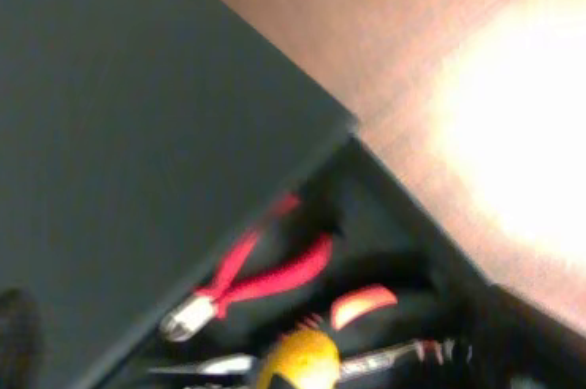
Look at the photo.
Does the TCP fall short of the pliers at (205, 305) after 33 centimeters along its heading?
No
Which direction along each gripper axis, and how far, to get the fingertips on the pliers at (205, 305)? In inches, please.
Move the gripper 1.1 inches left, 5.3 inches down and 5.4 inches forward.
